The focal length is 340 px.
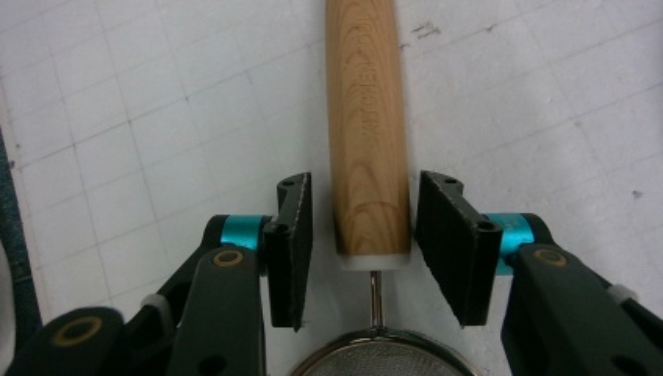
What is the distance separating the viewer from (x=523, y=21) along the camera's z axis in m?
0.11

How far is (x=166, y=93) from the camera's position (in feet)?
0.41

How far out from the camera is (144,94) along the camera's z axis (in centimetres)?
12.5

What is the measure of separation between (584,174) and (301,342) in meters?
0.10

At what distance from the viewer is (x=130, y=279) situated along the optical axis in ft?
0.38

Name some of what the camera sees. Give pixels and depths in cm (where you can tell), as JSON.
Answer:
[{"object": "mesh bowl", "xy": [383, 354]}, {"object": "handle", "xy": [368, 127], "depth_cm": 9.6}]

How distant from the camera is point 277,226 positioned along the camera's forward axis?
0.235ft

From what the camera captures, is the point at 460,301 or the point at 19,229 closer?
the point at 460,301

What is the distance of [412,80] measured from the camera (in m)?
0.11

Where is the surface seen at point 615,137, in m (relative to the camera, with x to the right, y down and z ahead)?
(0.088, -0.016, 0.104)

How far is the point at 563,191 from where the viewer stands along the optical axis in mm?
104

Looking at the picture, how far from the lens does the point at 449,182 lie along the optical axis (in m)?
0.09

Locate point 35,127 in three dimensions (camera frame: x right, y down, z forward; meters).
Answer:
(-0.113, -0.023, 0.129)

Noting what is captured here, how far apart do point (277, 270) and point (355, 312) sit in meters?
0.05

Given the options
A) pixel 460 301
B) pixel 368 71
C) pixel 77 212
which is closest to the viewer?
pixel 460 301

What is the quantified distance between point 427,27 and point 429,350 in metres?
0.10

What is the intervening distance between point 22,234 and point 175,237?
6.0cm

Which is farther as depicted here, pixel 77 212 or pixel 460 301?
pixel 77 212
